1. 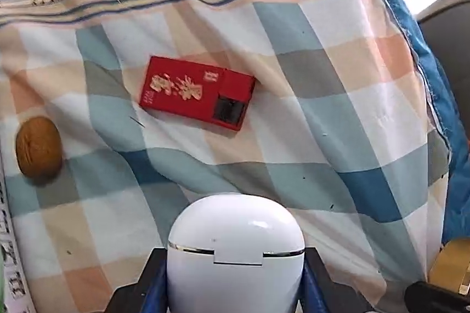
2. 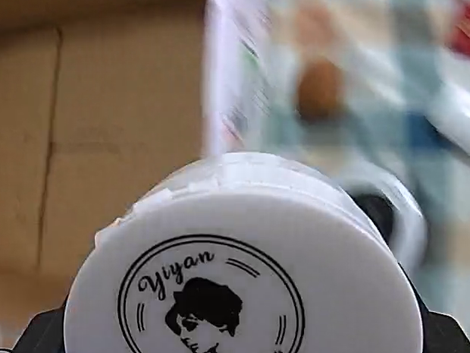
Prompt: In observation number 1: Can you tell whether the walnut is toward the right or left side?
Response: left

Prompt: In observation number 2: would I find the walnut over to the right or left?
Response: right

